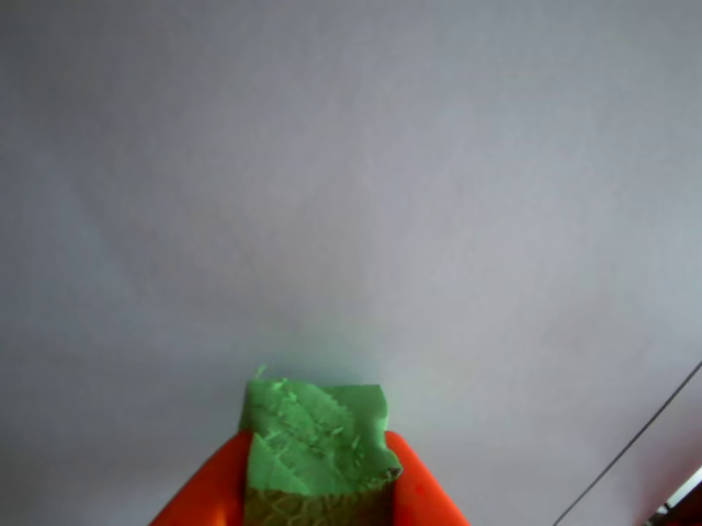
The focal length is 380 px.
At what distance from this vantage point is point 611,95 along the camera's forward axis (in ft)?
0.328

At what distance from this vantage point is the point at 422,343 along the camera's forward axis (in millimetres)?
124

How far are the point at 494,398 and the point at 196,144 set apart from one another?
126mm

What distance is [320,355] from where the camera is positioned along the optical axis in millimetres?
121

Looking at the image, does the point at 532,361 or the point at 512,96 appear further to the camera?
the point at 532,361

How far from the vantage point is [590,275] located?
0.399 feet

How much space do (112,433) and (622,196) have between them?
0.173 metres

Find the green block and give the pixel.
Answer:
(318, 437)

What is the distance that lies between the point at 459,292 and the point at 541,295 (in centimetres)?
2.8

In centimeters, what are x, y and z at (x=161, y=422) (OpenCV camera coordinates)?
(-6.0, 5.0, 12.3)

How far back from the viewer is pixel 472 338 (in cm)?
12.6

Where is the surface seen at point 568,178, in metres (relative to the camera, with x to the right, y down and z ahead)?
(0.062, -0.025, 0.107)

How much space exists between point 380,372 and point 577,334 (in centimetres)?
6.9

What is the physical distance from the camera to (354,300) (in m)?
0.114

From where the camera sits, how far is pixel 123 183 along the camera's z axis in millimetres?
92

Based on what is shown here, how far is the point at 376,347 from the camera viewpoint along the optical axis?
0.401ft
